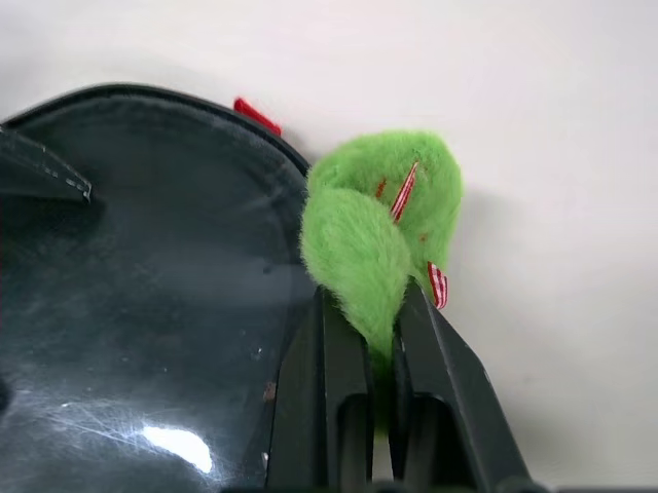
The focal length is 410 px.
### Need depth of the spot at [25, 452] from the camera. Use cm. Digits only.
10.4

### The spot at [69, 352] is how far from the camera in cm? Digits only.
11.5

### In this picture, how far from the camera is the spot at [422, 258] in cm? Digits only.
10.6

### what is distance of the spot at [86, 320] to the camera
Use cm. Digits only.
11.9

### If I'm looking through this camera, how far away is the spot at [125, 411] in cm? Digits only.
10.7

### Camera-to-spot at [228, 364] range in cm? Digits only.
11.1

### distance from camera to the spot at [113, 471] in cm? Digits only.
10.1

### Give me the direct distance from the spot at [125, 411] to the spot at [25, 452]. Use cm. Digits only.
2.7

